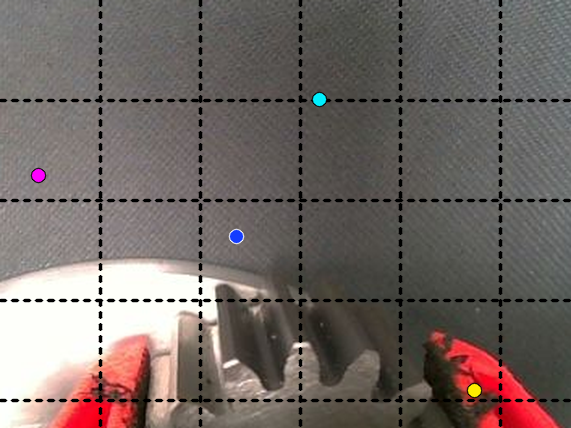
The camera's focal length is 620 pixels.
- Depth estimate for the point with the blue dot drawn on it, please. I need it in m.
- ~0.109 m
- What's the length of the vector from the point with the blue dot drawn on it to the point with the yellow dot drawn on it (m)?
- ~0.047 m
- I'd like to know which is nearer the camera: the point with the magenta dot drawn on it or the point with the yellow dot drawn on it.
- The point with the yellow dot drawn on it
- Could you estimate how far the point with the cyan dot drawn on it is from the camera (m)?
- ~0.105 m
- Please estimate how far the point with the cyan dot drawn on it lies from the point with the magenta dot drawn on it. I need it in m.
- ~0.049 m
